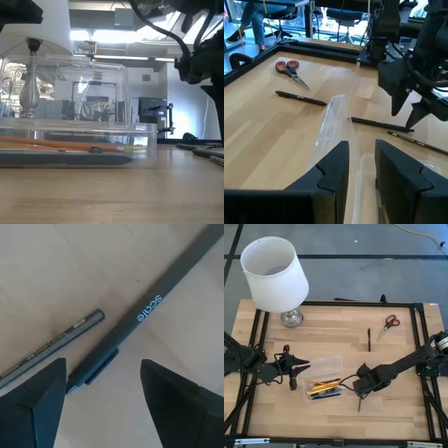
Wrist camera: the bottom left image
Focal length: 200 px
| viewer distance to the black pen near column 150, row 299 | 4.8 inches |
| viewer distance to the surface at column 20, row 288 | 4.4 inches |
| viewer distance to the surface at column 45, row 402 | 2.6 inches |
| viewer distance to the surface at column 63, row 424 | 5.3 inches |
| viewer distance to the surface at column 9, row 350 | 4.7 inches |
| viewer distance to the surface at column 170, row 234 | 4.6 inches |
